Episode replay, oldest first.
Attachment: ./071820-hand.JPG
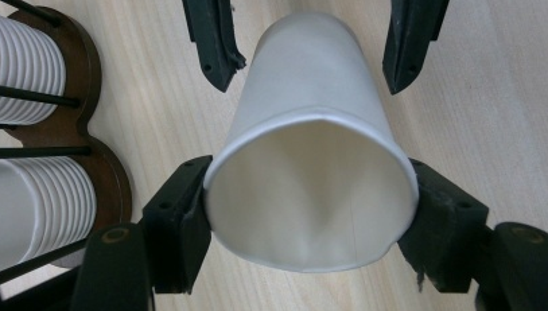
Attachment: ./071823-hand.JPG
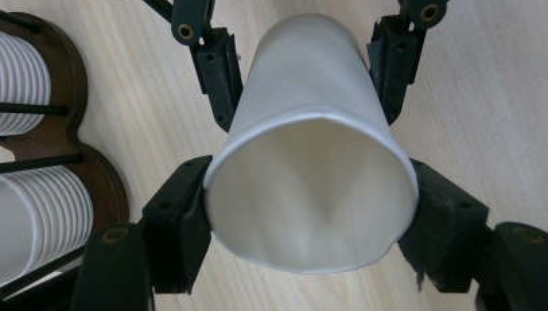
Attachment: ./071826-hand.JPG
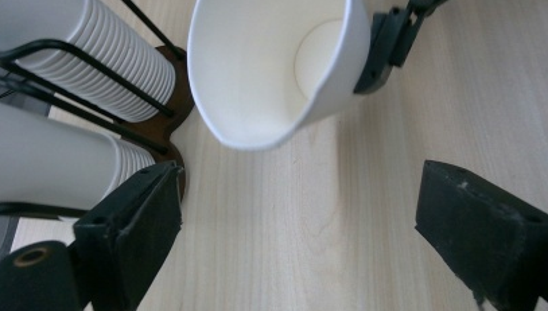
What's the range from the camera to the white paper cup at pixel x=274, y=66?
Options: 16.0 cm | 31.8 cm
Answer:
16.0 cm
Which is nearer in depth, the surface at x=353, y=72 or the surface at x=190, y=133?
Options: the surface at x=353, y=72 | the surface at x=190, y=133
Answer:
the surface at x=353, y=72
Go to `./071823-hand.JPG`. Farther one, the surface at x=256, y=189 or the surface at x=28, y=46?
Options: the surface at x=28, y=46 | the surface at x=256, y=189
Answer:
the surface at x=28, y=46
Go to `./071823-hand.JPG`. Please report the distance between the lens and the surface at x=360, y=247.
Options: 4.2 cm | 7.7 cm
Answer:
7.7 cm
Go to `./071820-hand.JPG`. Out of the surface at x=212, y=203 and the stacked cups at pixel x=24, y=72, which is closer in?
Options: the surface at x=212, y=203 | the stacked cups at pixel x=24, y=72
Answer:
the surface at x=212, y=203
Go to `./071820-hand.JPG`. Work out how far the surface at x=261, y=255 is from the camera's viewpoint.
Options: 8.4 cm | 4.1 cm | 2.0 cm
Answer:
8.4 cm
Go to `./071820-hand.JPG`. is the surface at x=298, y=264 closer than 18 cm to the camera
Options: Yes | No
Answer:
Yes
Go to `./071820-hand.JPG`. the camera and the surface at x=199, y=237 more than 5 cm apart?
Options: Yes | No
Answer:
Yes
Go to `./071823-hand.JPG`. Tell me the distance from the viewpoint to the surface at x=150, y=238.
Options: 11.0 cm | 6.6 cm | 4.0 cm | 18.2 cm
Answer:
6.6 cm
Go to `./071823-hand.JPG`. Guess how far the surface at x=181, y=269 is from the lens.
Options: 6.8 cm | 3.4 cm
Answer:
6.8 cm
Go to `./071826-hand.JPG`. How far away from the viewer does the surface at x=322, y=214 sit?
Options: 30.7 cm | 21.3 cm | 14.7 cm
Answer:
21.3 cm
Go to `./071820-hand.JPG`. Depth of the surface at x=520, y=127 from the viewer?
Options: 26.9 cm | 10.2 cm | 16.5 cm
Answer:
16.5 cm
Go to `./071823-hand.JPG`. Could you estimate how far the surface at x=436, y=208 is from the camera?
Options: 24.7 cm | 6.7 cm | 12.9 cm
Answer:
6.7 cm
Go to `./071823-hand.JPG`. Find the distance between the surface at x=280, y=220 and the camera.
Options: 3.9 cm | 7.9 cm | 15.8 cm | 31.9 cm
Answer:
7.9 cm
